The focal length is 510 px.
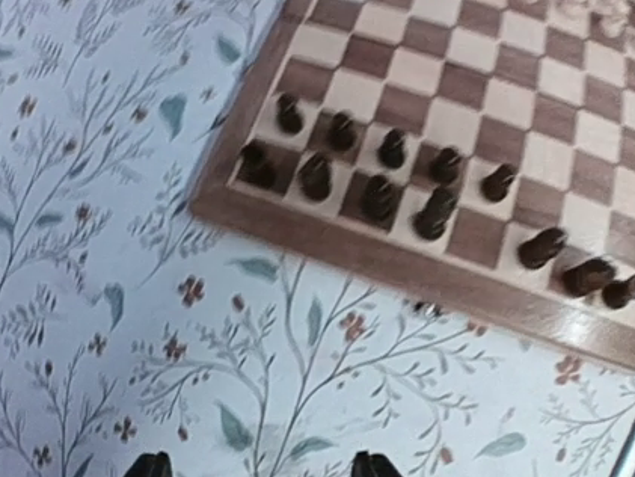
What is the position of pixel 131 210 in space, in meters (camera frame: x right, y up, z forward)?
(-0.117, 0.017, 0.311)

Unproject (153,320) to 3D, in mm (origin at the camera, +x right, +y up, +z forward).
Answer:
(-97, -49, 292)

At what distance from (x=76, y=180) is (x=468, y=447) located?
0.298 m

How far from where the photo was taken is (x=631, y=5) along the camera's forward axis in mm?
311

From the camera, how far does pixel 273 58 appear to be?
0.307 m

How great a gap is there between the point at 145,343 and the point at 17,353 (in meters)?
0.093

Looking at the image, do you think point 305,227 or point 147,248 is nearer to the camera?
point 305,227

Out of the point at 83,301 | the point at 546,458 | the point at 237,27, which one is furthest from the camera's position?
the point at 237,27

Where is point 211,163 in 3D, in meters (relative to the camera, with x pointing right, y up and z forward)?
(-0.061, 0.043, 0.289)

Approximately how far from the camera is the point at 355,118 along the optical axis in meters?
0.293

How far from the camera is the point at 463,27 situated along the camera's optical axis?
1.006ft

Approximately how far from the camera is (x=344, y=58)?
11.96 inches

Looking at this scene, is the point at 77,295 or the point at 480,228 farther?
the point at 77,295

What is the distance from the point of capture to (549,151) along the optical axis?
0.282 metres

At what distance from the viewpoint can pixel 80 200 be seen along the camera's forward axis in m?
0.315

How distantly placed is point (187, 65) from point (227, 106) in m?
0.047

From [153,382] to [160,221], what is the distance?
0.325ft

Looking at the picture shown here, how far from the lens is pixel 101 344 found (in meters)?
0.289

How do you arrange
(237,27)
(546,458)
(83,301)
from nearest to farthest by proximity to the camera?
(546,458), (83,301), (237,27)

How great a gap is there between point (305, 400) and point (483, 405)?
0.100 meters

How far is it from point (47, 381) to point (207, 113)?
0.665ft

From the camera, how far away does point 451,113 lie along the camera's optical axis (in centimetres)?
29.1

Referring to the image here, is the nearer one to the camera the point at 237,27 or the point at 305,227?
the point at 305,227
